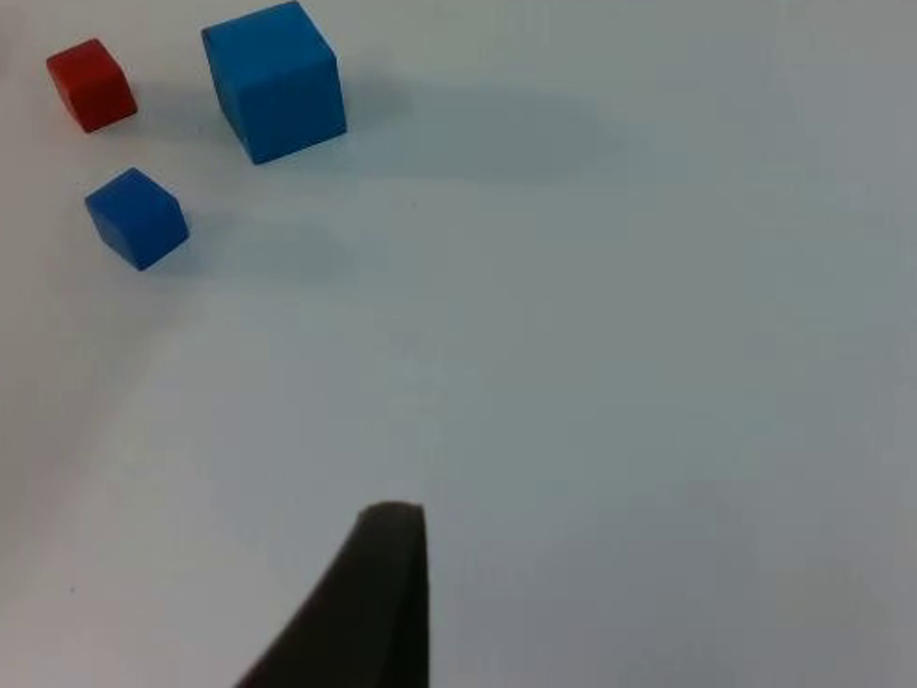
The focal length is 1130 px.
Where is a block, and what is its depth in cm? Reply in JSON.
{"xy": [88, 75], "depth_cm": 55.2}
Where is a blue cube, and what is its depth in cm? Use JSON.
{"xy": [274, 66], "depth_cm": 51.7}
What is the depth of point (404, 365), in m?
0.471
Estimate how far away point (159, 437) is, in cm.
45.0
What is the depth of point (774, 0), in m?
0.629
